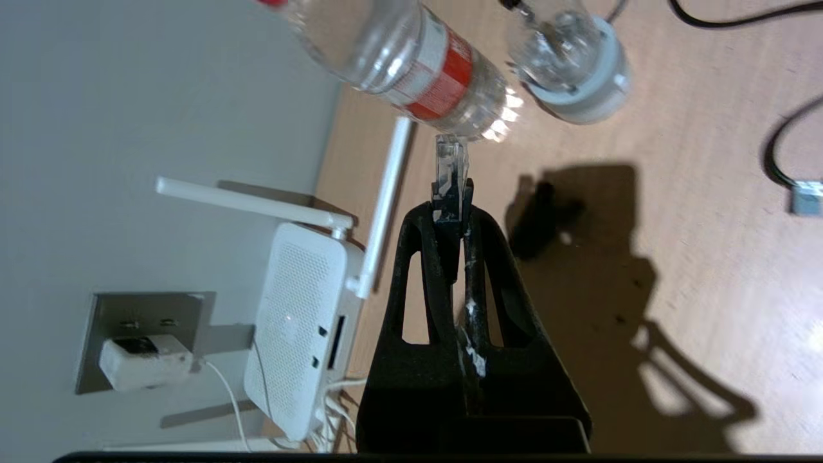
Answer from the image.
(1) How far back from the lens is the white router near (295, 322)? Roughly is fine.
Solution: 44 cm.
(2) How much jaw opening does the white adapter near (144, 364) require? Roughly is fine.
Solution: 5 cm.
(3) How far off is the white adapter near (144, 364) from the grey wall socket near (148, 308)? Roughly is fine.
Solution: 6 cm.
